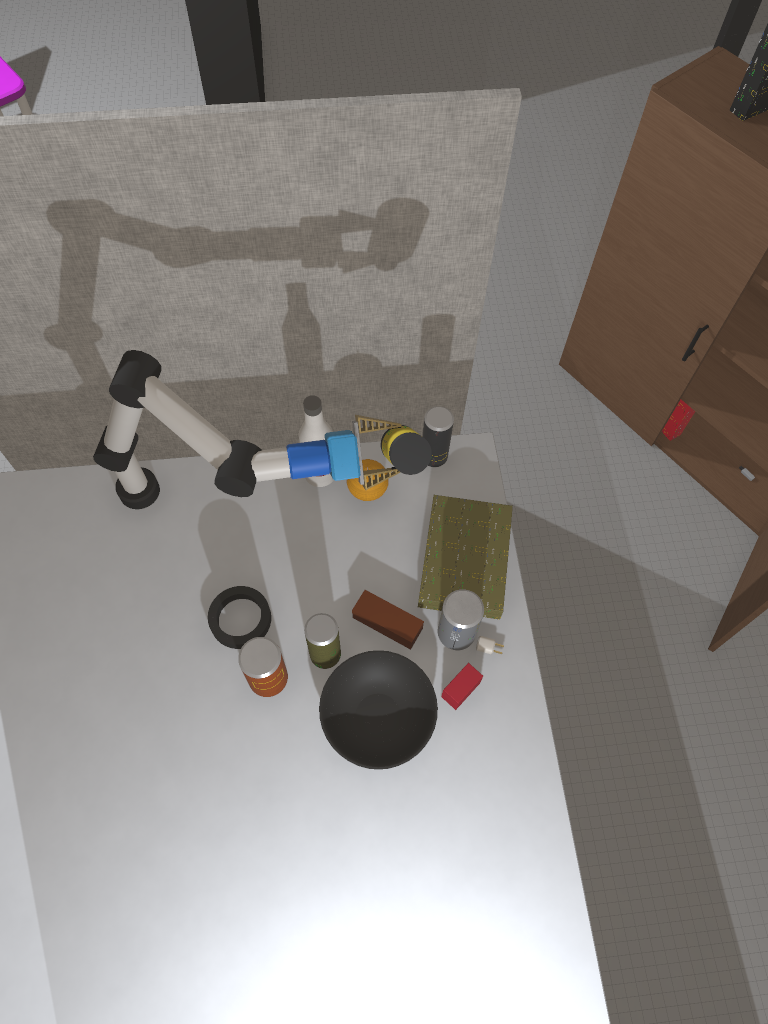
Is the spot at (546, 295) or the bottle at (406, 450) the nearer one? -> the bottle at (406, 450)
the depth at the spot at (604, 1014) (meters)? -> 1.12 m
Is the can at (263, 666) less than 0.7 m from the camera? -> nope
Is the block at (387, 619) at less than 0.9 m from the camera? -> nope
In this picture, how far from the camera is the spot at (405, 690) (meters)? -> 1.32 m
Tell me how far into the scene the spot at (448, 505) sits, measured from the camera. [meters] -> 1.45 m
